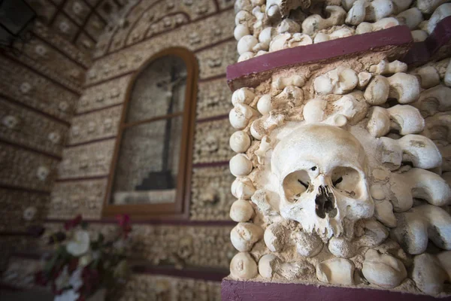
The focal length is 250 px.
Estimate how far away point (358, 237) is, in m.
0.331
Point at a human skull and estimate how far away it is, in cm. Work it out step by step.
Position in the image: (322, 179)
Endpoints: (301, 126), (345, 236)
Span in pixels = √((345 − 301)² + (236 − 126)²) = 118 px
Physical span ≈ 15.5 cm
Distance from the camera = focal length × physical span ÷ span in pixels = 250 × 15.5 ÷ 118 = 32.8 cm
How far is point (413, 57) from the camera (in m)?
0.405
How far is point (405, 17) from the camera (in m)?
0.438
